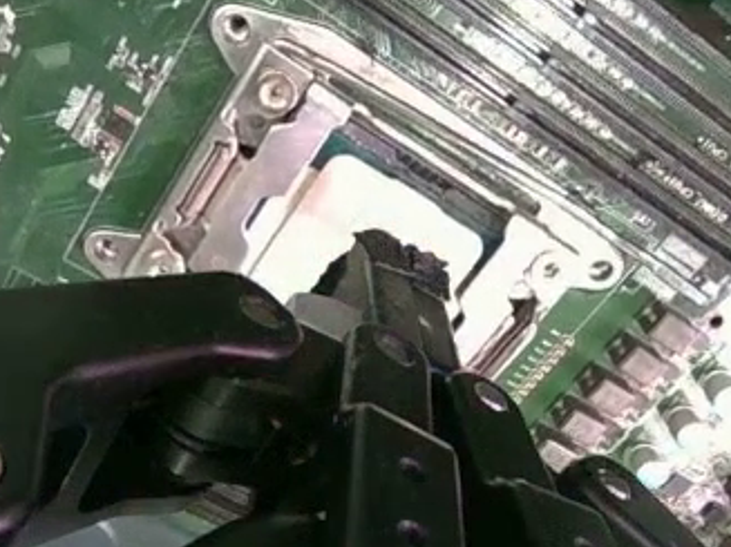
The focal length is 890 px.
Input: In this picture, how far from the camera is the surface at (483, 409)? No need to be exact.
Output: About 0.12 m.
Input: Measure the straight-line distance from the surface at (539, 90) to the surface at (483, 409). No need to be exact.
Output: About 0.08 m.
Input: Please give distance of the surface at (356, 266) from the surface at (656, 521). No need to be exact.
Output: About 0.06 m.
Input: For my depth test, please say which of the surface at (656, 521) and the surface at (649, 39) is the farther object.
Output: The surface at (649, 39).
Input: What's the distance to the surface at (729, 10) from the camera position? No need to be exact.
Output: About 0.15 m.
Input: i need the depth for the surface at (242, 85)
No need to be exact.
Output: About 0.17 m.
